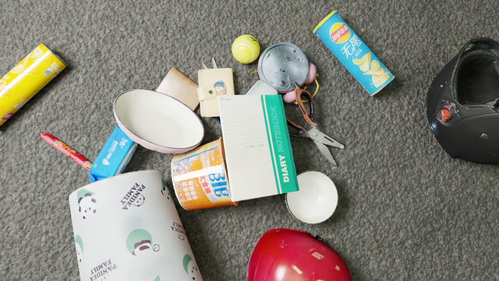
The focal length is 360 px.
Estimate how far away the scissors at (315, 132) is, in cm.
80.9
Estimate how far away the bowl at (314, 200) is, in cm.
80.6
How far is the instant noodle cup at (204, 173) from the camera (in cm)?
75.9
